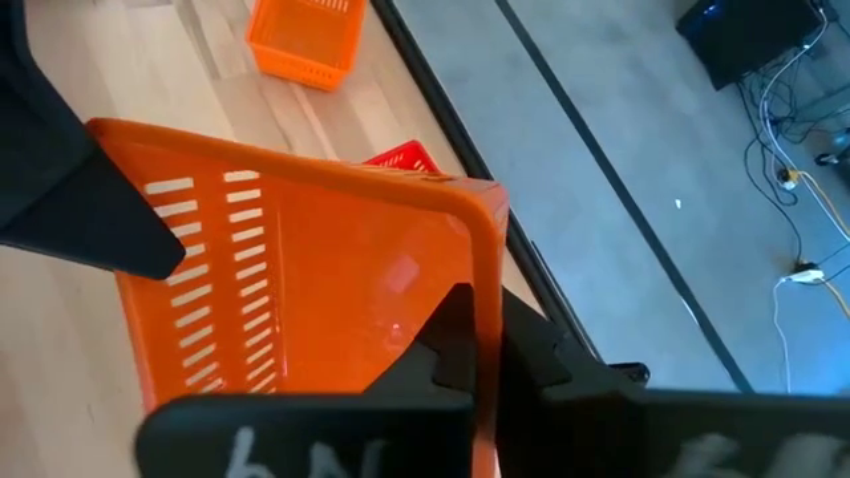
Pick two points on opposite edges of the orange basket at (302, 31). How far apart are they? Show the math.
Physical size ≈ 11.8 cm
Opposite edges: (250, 45), (356, 45)
Size in pixels = 356 − 250 = 106 px
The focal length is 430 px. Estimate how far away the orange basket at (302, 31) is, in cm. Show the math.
Depth = focal length × physical size ÷ size in pixels = 430 × 11.8 ÷ 106 = 47.9 cm
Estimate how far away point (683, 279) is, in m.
1.687
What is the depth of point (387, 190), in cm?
7.4
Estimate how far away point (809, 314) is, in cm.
188.4
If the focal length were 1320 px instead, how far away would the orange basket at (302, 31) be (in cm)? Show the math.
Depth = focal length × physical size ÷ size in pixels = 1320 × 11.8 ÷ 106 = 146.9 cm
